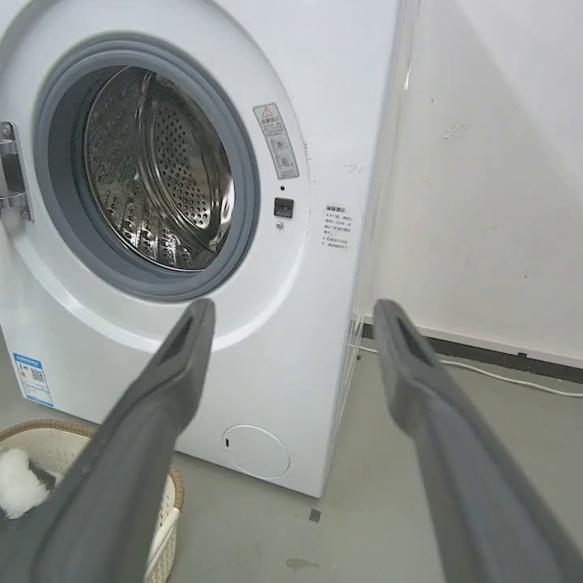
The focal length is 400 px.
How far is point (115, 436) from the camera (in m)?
0.07
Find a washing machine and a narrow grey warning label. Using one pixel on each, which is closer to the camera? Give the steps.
Washing machine: pixel (121, 151), depth ≈ 66.5 cm
Narrow grey warning label: pixel (269, 118), depth ≈ 42.2 cm
Compare the depths: 42.2 < 66.5
Answer: narrow grey warning label
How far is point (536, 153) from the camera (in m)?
0.78
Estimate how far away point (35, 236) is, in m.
0.60
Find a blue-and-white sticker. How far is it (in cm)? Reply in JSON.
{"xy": [31, 375], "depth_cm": 72.0}
